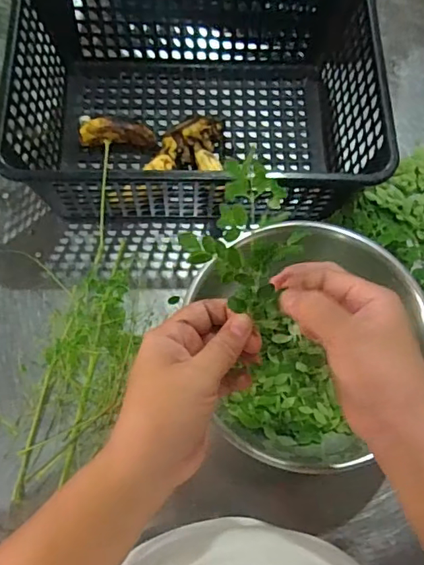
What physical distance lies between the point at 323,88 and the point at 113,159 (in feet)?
0.88

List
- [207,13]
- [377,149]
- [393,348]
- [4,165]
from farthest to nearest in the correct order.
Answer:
[207,13]
[377,149]
[4,165]
[393,348]

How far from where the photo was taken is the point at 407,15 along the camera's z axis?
2.351ft

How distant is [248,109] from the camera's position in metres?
0.64

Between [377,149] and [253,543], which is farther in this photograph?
[377,149]

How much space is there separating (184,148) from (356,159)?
0.605 feet

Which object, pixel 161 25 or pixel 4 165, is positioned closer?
pixel 4 165

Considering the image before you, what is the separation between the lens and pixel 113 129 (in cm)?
57.8

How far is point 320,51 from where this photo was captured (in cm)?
64.6

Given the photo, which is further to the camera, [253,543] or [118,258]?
[118,258]

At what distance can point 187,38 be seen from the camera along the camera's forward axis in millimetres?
633

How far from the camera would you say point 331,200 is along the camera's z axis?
528mm

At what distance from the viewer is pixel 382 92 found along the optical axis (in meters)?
0.50

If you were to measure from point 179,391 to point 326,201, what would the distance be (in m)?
0.33

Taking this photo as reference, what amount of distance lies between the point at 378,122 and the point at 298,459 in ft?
1.06

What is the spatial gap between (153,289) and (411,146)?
351mm

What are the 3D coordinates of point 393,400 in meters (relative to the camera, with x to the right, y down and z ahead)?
(0.095, 0.062, 0.267)

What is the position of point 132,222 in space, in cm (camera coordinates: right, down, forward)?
(-8.6, -6.4, 56.4)

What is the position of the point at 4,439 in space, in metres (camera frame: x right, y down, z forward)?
(-0.194, 0.147, 0.466)

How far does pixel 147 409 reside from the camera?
0.866ft

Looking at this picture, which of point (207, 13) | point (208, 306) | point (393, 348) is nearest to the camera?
point (393, 348)

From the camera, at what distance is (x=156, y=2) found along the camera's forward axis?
0.60 meters
